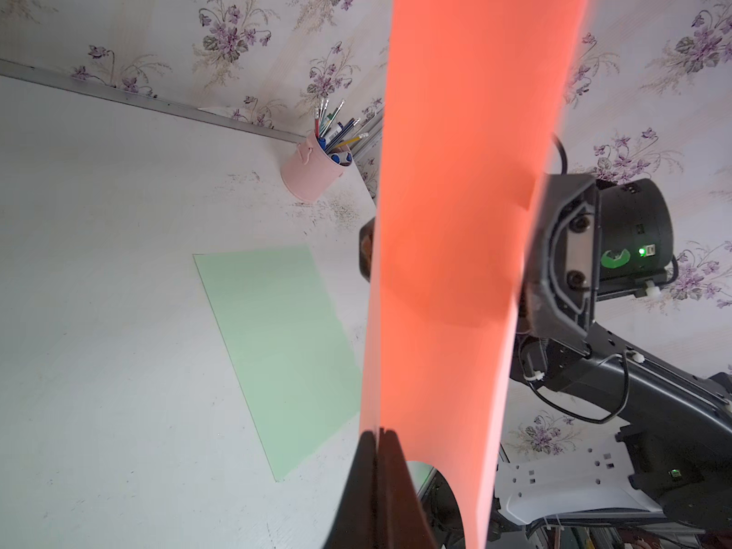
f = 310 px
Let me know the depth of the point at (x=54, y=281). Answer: About 0.324m
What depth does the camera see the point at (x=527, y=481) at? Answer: About 0.464m
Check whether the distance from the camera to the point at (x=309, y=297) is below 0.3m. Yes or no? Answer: No
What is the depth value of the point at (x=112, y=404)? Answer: About 0.316m
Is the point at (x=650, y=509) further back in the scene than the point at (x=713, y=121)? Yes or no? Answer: No
